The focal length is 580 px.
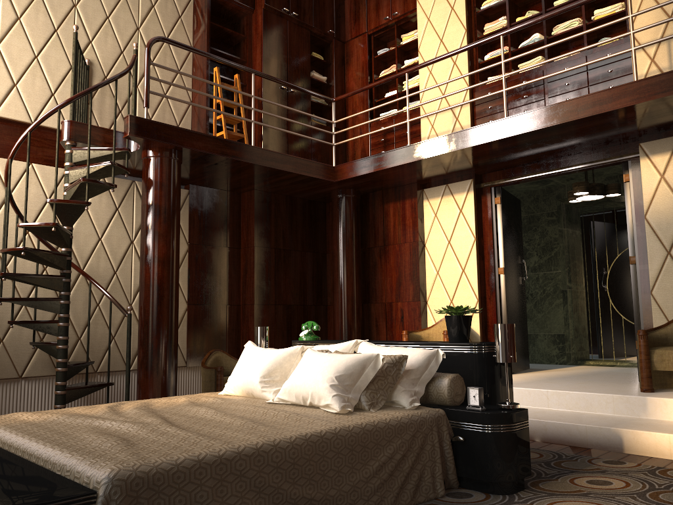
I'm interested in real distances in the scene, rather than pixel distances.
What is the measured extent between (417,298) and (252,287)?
171 cm

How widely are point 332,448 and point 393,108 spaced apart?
5.39 m

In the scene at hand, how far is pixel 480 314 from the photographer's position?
5507 mm

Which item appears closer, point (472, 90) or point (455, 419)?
point (455, 419)

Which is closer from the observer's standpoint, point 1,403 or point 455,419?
point 455,419

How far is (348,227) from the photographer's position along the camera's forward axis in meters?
6.20

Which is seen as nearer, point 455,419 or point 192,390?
point 455,419

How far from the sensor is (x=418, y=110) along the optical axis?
6270 mm

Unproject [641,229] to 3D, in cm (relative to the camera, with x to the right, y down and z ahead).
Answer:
(243, -18, 465)

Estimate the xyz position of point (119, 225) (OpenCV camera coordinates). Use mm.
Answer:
(-1994, -245, 5366)

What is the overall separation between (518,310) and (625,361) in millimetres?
1431

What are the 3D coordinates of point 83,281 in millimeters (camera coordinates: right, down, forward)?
(-2204, 255, 5084)

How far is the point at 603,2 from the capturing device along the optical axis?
5.24 m

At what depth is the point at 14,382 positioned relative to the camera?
465 cm

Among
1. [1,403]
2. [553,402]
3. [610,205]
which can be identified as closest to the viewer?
[553,402]

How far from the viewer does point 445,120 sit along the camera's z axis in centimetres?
591

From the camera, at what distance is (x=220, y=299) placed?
6.05 meters

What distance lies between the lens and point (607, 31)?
5.20 meters

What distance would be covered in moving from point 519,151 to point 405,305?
194 centimetres

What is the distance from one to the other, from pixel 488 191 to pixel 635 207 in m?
1.36

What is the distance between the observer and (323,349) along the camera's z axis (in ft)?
11.1

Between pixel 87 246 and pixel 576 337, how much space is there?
5240 mm

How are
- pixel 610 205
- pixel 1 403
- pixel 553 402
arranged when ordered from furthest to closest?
pixel 610 205, pixel 1 403, pixel 553 402
